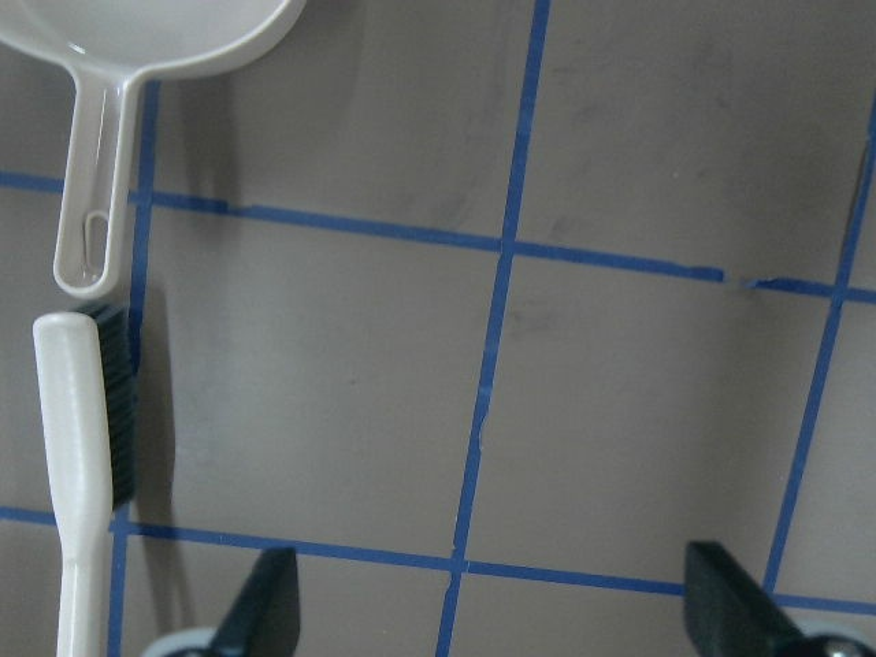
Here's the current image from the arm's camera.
If I want the fingers aimed exactly at the dustpan handle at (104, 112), how do I shift them without going forward? I need it in millimeters. Answer: Move the gripper 211 mm left and 165 mm up.
If we only count the gripper's forward direction, how far is the dustpan handle from the fingertips? I need it in millimeters. Answer: Estimated 227 mm.
